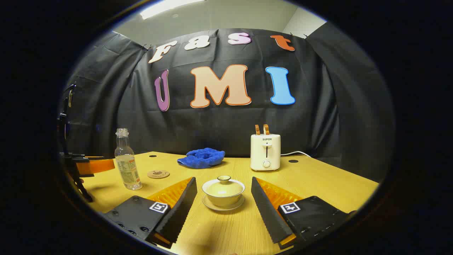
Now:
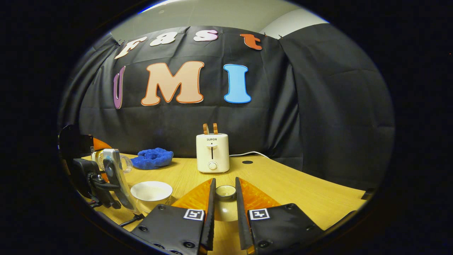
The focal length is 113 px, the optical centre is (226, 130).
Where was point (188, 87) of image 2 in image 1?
[235, 90]
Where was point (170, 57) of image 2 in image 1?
[212, 60]
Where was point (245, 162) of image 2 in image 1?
[291, 161]
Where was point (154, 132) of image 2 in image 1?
[203, 133]
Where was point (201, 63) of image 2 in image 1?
[245, 67]
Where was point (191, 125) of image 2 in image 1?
[240, 126]
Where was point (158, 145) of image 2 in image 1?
[207, 145]
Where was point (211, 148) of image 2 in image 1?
[266, 147]
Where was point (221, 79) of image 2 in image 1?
[265, 82]
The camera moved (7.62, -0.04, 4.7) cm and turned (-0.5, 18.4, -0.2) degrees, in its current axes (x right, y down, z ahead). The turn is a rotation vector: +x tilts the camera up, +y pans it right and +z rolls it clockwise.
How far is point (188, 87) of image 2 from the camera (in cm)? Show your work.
Match in image 1: (235, 90)
Lens distortion: too large to triangulate
Depth ≈ 61.7 cm
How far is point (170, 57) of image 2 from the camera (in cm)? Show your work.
Match in image 1: (212, 60)
Lens distortion: too large to triangulate
Depth ≈ 56.9 cm
